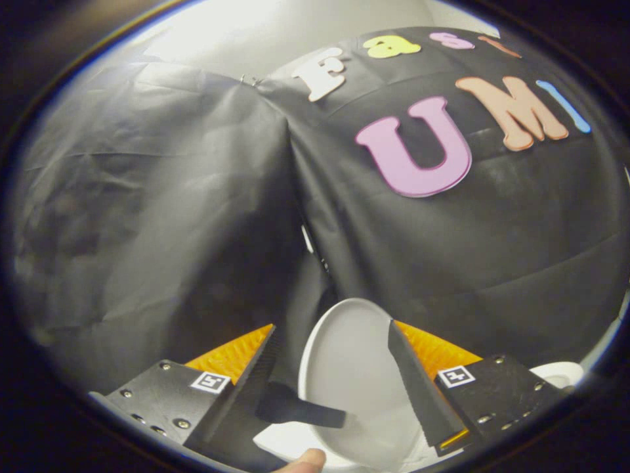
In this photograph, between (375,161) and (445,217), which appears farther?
(375,161)

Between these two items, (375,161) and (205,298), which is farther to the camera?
(375,161)

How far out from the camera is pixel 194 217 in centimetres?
44.1

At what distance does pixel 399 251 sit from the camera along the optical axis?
24.23 inches

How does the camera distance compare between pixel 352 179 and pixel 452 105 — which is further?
pixel 352 179

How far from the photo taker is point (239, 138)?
2.024 feet

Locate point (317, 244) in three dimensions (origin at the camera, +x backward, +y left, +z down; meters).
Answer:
(-0.680, -0.007, 0.030)

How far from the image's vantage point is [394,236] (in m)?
0.624

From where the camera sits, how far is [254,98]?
0.780 m

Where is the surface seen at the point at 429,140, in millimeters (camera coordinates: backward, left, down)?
(-517, -332, -334)

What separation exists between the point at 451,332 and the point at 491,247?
1.041 ft

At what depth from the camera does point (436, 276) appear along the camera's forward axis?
541mm

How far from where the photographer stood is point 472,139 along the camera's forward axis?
16.86 inches

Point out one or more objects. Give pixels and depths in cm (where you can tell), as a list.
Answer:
- lid (349, 367)
- black cloth wall (170, 217): 42.0 cm

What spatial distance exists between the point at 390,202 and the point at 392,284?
0.292 meters

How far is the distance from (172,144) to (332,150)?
0.561m

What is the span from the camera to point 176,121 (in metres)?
0.527

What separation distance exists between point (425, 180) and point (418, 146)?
0.418ft
